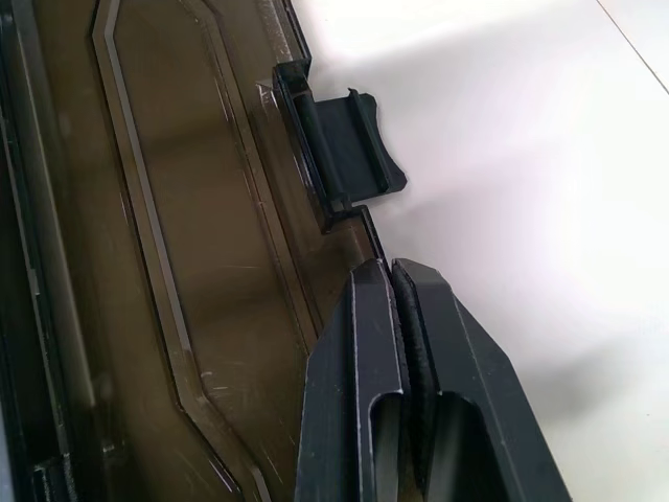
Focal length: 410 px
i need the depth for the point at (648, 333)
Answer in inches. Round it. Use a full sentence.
The point at (648, 333) lies at roughly 4 inches from the camera.
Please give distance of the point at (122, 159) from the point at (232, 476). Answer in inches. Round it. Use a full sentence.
A string stretched from the point at (122, 159) to the point at (232, 476) would measure 3 inches.
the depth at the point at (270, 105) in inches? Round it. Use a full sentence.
The point at (270, 105) appears at a camera distance of 5 inches.
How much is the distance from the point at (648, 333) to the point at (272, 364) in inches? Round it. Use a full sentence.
The direct distance between the point at (648, 333) and the point at (272, 364) works out to 4 inches.
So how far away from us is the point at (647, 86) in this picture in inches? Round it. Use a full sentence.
The camera is separated from the point at (647, 86) by 6 inches.
